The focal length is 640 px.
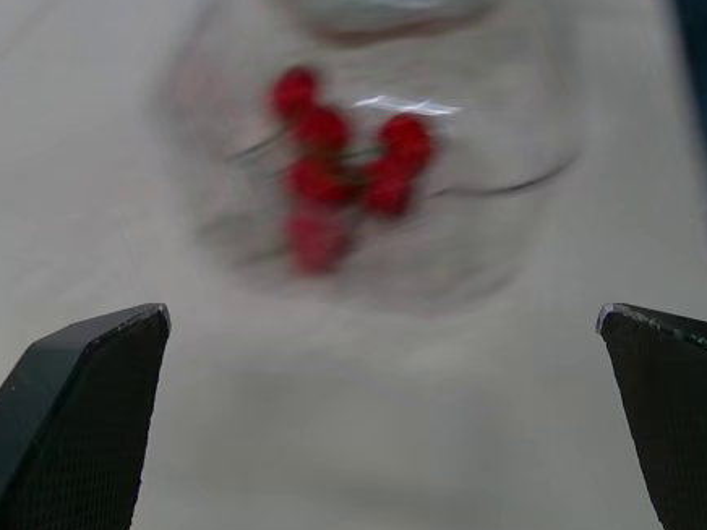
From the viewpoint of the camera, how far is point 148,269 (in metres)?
0.260

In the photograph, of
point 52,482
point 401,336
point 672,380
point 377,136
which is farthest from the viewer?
point 377,136

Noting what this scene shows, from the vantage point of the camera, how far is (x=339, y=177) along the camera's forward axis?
0.281 meters

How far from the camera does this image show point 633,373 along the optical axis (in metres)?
0.094

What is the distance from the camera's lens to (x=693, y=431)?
7.8 cm

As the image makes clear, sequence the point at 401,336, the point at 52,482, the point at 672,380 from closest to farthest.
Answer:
the point at 52,482, the point at 672,380, the point at 401,336

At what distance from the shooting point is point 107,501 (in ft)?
0.238

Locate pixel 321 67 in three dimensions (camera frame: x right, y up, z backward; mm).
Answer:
(-17, 109, -353)

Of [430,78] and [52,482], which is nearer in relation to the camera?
[52,482]

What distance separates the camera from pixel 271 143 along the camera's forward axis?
0.311 metres

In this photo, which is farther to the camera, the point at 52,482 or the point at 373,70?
the point at 373,70

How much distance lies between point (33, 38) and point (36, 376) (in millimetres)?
371

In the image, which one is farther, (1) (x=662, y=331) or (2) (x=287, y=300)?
(2) (x=287, y=300)

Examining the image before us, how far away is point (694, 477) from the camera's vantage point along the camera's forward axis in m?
0.077

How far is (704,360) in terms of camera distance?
76 millimetres

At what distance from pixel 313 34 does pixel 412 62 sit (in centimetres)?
6.1

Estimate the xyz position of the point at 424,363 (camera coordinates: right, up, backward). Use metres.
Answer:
(0.026, -0.037, -0.239)

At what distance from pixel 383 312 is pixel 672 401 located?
17.4cm

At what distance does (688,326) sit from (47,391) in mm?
78

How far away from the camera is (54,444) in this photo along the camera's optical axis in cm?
6.1

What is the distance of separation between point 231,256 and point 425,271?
8.2 cm

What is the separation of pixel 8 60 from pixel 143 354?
34.1cm

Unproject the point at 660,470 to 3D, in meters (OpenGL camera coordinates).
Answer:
(0.041, -0.028, -0.086)
